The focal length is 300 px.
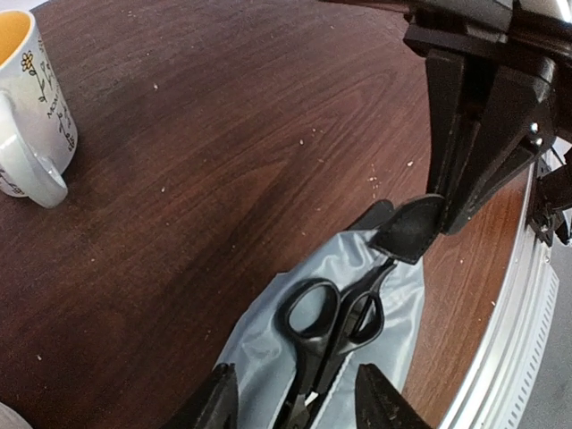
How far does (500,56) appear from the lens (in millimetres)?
81

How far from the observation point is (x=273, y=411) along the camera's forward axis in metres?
0.115

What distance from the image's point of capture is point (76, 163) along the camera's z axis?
200 millimetres

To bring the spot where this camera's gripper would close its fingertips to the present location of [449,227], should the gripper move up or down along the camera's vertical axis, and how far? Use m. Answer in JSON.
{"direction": "up", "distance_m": 0.051}

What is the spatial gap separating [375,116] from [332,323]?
0.857 feet

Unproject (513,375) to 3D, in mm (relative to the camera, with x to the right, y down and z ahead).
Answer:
(253, 176, 253)

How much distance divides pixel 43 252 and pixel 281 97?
255 mm

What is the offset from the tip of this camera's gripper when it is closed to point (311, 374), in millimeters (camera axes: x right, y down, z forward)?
(7, 16, 34)

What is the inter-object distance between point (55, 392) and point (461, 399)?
0.345m

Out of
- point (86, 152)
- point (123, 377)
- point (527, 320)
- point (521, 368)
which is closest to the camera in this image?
point (123, 377)

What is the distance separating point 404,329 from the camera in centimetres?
14.5

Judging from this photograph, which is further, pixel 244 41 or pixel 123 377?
pixel 244 41

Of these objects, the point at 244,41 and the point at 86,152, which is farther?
the point at 244,41

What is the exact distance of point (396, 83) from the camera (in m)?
0.356

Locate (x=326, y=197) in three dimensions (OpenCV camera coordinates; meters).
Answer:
(0.028, -0.023, 0.258)

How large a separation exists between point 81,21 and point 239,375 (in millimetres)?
421

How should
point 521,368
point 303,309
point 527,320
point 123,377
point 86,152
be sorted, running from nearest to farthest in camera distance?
point 303,309 < point 123,377 < point 86,152 < point 521,368 < point 527,320

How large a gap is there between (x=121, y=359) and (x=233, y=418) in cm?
12.8

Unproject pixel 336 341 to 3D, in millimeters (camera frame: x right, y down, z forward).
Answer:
(19, 54, 129)

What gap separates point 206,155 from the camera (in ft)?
0.780

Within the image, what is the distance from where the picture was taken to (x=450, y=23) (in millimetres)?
97

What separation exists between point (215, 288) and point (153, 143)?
13.1cm

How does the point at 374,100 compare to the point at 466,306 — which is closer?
the point at 466,306

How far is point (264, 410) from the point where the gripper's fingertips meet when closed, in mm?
38

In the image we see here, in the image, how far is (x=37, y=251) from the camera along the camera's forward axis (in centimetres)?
16.9

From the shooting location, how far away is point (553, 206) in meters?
0.362

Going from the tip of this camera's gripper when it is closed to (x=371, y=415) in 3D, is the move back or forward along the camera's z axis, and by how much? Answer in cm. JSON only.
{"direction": "back", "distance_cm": 2.1}
